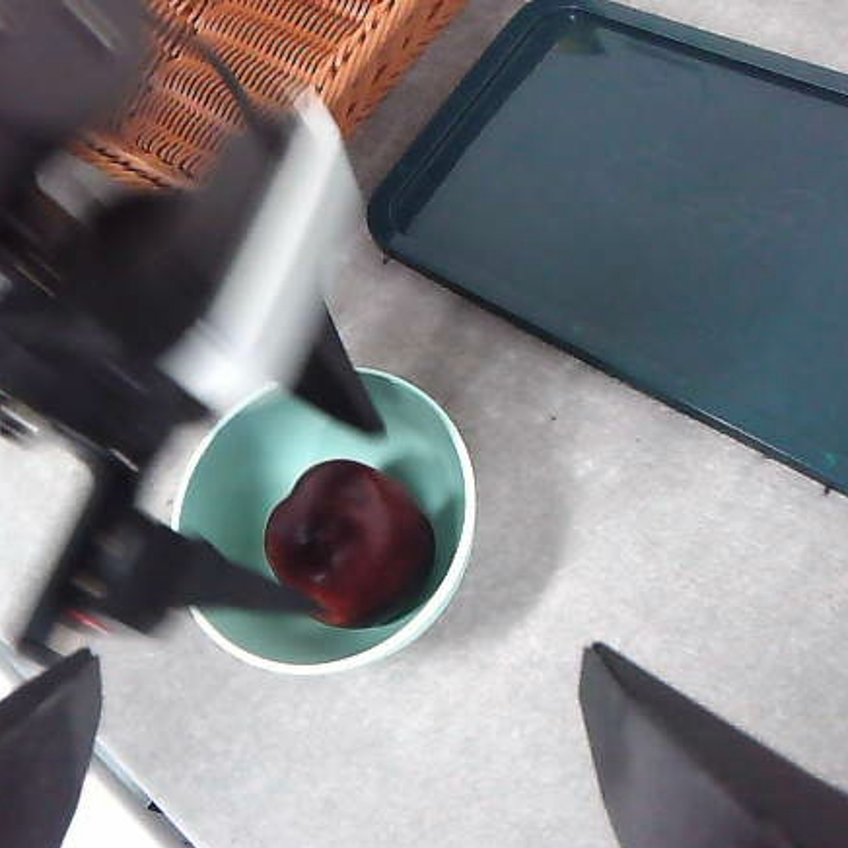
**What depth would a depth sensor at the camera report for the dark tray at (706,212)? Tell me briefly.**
0.376 metres or so.

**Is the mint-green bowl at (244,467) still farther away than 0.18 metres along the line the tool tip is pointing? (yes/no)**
Yes

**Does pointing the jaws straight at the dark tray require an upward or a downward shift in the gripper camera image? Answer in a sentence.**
I'd say up.

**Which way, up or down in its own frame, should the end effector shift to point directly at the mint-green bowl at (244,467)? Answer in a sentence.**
It's down in the gripper's frame.

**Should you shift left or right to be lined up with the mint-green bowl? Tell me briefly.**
Left, as far as I can tell.

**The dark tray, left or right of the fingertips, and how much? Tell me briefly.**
About 0.156 metres right.

